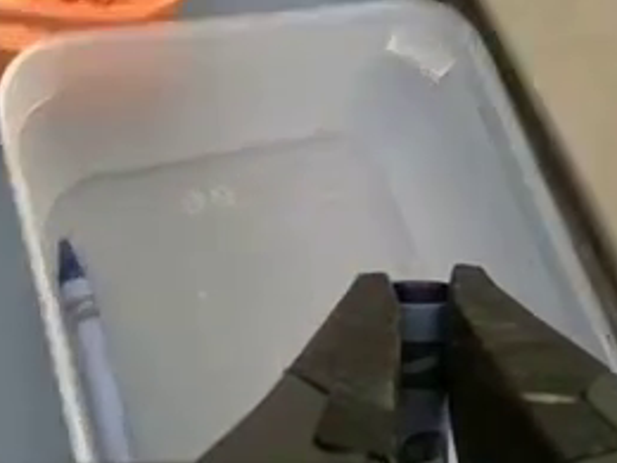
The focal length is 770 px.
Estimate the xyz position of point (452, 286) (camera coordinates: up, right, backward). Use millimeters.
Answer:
(-7, 19, -100)

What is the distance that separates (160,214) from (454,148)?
3.54 inches

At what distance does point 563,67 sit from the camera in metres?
1.45

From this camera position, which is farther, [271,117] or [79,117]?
[271,117]

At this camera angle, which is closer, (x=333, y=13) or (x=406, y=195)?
(x=333, y=13)

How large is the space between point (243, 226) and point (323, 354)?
0.16m

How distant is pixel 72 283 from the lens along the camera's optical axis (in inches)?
8.52

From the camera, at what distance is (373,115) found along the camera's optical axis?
24.7 centimetres

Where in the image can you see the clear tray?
(295,143)

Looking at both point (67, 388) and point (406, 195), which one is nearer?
point (67, 388)

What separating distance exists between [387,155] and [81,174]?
9.7 centimetres

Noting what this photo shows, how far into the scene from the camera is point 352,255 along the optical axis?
247 mm

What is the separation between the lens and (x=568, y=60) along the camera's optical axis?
1459mm

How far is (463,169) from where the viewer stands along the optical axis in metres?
0.23

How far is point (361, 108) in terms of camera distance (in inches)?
9.68

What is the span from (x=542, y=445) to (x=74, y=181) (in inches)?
7.53

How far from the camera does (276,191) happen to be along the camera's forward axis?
0.811 feet

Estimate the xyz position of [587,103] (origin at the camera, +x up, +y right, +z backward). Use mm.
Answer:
(243, 528, -1429)
